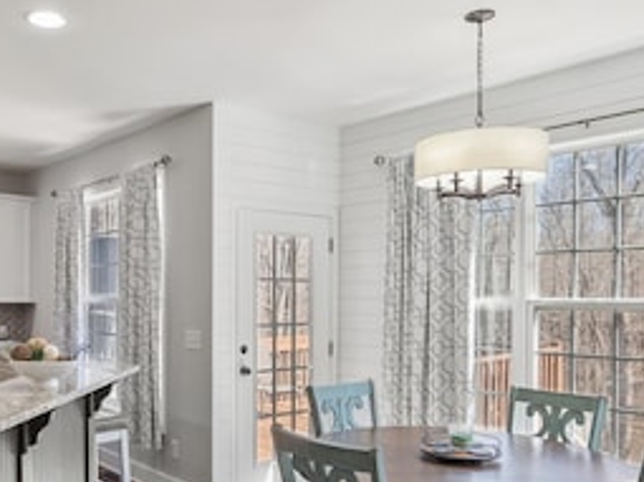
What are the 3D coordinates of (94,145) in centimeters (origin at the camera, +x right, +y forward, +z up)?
(-190, 552, 79)

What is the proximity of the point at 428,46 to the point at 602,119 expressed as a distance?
103 cm

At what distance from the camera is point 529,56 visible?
3.90 m

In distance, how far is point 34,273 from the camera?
641 centimetres

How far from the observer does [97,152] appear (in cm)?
556

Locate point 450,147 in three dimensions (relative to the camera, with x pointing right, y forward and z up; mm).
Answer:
(484, 2900, 363)

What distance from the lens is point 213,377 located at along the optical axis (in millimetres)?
4327

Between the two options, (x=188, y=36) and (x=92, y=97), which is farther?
(x=92, y=97)

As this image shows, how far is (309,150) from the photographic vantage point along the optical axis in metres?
5.05

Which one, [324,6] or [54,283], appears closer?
[324,6]

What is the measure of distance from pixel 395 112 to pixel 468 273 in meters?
1.26

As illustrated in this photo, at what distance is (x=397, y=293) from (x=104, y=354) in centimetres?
250

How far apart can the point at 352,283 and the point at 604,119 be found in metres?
1.93

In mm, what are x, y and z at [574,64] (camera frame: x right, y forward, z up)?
(1312, 4064, 937)

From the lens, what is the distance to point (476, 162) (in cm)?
283

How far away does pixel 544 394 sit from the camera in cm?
362

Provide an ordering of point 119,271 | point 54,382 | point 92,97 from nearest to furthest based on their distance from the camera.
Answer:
point 54,382
point 92,97
point 119,271

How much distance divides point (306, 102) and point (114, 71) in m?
1.30

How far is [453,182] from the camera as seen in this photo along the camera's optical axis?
10.0ft

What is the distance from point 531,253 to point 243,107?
200cm

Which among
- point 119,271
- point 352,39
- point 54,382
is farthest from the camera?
point 119,271

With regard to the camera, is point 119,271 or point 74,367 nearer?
point 74,367

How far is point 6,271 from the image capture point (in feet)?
20.4
